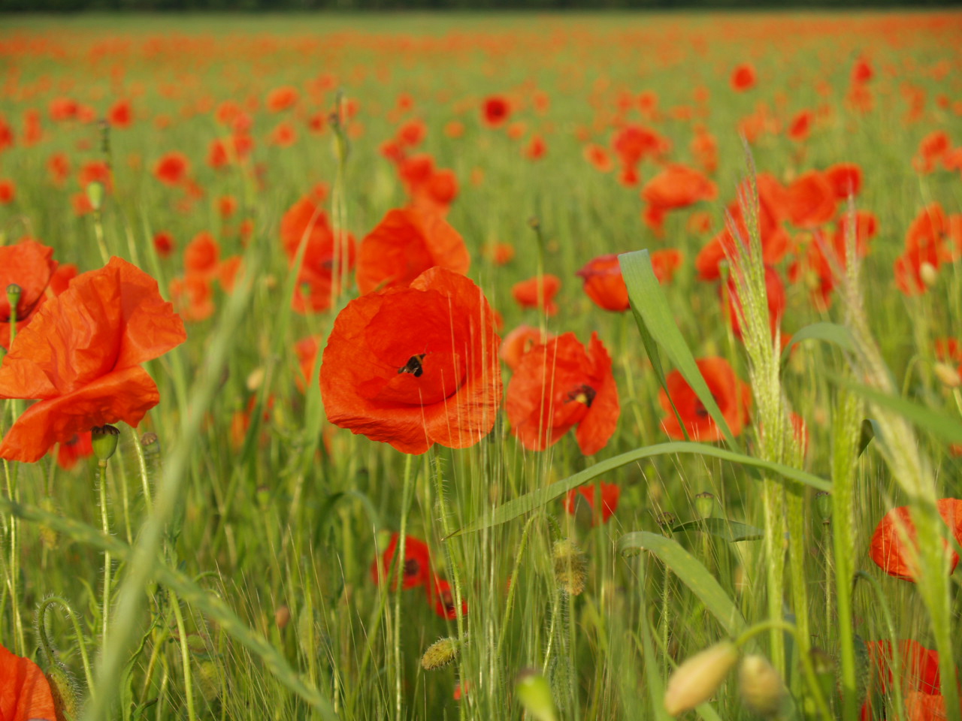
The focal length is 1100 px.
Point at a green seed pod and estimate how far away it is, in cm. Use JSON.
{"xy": [570, 566], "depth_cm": 40.1}
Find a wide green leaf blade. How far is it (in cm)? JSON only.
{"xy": [624, 460], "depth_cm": 35.4}
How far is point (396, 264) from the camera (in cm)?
52.9
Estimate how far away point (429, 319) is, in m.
0.417
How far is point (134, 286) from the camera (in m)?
0.404
